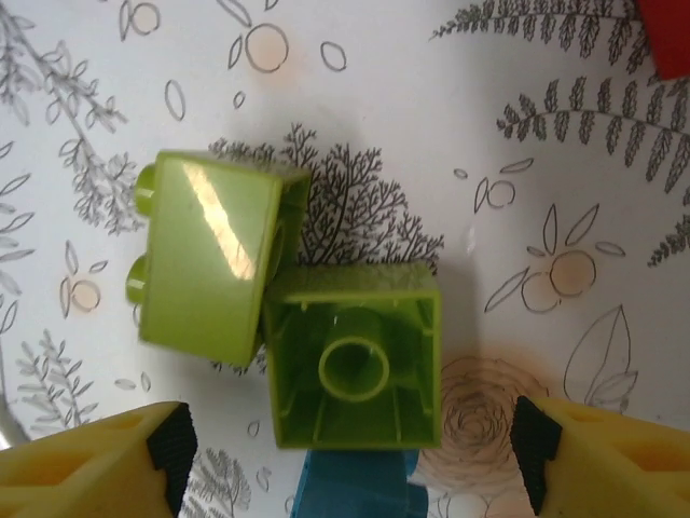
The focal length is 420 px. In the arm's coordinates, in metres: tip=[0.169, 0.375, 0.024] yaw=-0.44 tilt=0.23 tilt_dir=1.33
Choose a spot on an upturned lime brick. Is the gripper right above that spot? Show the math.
Upturned lime brick: at (356, 360)
Going straight down, the gripper lands at: (353, 419)
Offset right in the picture ≈ 0.002 m
Offset up in the picture ≈ 0.015 m
Picture right, in the arm's axes = (cos(yaw), sin(yaw)) = (cos(-0.44), sin(-0.44)) = (0.905, -0.426)
Picture up, in the arm's axes = (-sin(yaw), cos(yaw)) = (0.426, 0.905)
Move = offset right × picture right + offset up × picture up = 0.002 × (0.905, -0.426) + 0.015 × (0.426, 0.905) = (0.008, 0.013) m
Target = tip + move = (0.169, 0.375) + (0.008, 0.013) = (0.177, 0.388) m
Distance to move = √(0.008² + 0.013²) = 0.015 m
Lined up (within 0.02 m)? 0.015 < 0.02, so yes
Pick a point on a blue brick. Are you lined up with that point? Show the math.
Blue brick: at (360, 487)
Going straight down, the gripper lands at: (353, 419)
Offset right in the picture ≈ 0.003 m
Offset up in the picture ≈ -0.003 m
Picture right, in the arm's axes = (cos(yaw), sin(yaw)) = (cos(-0.44), sin(-0.44)) = (0.905, -0.426)
Picture up, in the arm's axes = (-sin(yaw), cos(yaw)) = (0.426, 0.905)
Move = offset right × picture right + offset up × picture up = 0.003 × (0.905, -0.426) + (-0.003) × (0.426, 0.905) = (0.001, -0.004) m
Target = tip + move = (0.169, 0.375) + (0.001, -0.004) = (0.170, 0.371) m
Distance to move = √(0.001² + (-0.004)²) = 0.004 m
Lined up (within 0.02 m)? 0.004 < 0.02, so yes
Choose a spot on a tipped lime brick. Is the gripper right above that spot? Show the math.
Tipped lime brick: at (209, 259)
Going straight down, the gripper lands at: (353, 419)
Offset right in the picture ≈ -0.020 m
Offset up in the picture ≈ 0.041 m
Picture right, in the arm's axes = (cos(yaw), sin(yaw)) = (cos(-0.44), sin(-0.44)) = (0.905, -0.426)
Picture up, in the arm's axes = (-sin(yaw), cos(yaw)) = (0.426, 0.905)
Move = offset right × picture right + offset up × picture up = -0.020 × (0.905, -0.426) + 0.041 × (0.426, 0.905) = (-0.001, 0.046) m
Target = tip + move = (0.169, 0.375) + (-0.001, 0.046) = (0.168, 0.421) m
Distance to move = √((-0.001)² + 0.046²) = 0.046 m
Lined up (within 0.02 m)? 0.046 ≥ 0.02, so no
